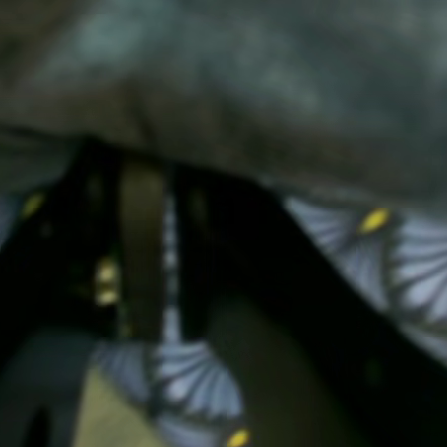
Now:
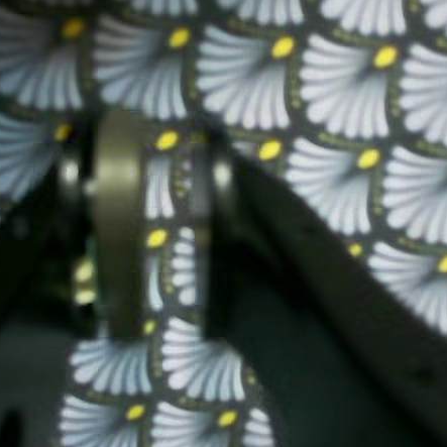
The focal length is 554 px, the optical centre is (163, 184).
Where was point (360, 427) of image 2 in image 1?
on the gripper
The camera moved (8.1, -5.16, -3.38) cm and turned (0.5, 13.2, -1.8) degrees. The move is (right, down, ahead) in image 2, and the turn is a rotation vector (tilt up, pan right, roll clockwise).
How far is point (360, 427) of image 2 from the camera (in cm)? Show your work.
Match in image 1: it moves with the camera, so can't triangulate
Depth ≈ 5.9 cm
